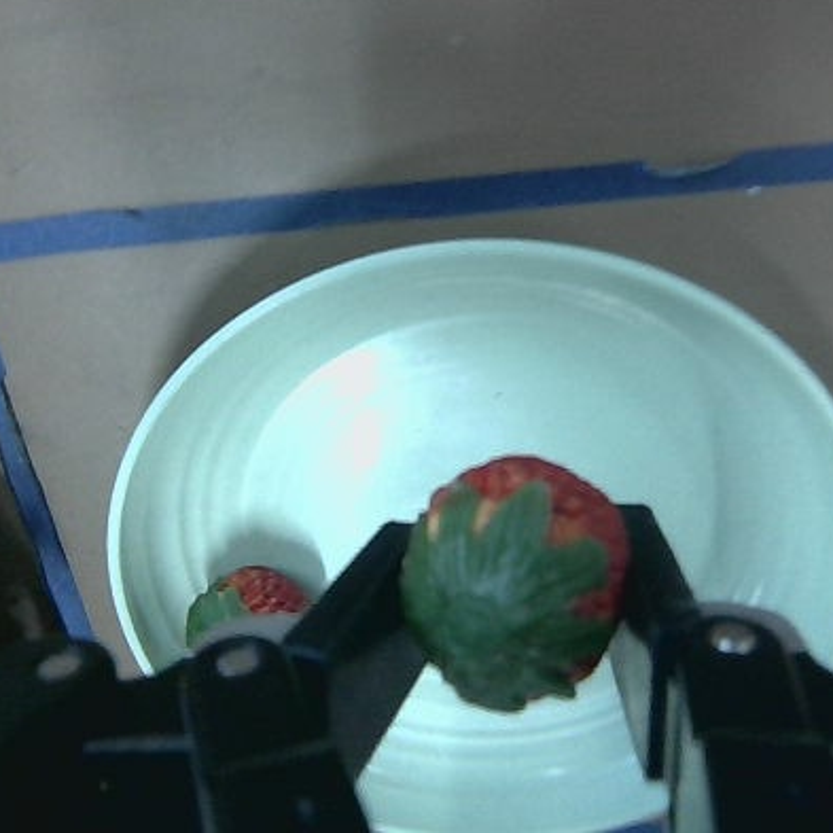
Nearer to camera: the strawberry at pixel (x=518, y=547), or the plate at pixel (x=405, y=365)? The strawberry.
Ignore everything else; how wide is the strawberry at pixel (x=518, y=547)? 30 mm.
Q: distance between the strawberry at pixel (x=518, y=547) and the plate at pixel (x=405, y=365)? 125 mm.
